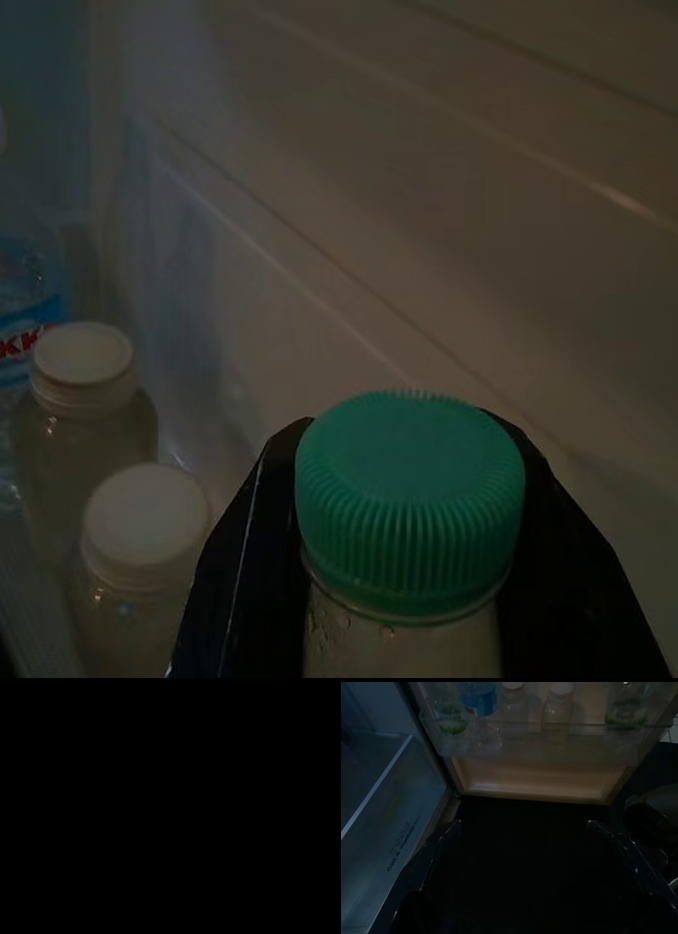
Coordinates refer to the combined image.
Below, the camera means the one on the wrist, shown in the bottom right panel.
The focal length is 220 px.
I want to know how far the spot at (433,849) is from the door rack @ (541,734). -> 35.7 centimeters
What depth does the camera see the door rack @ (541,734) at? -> 39.4 centimeters
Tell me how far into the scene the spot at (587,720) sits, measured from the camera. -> 38.2 centimeters
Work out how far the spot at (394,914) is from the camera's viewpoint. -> 6.1 centimeters
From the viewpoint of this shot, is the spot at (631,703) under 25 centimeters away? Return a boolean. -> False
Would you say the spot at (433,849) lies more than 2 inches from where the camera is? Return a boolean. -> True
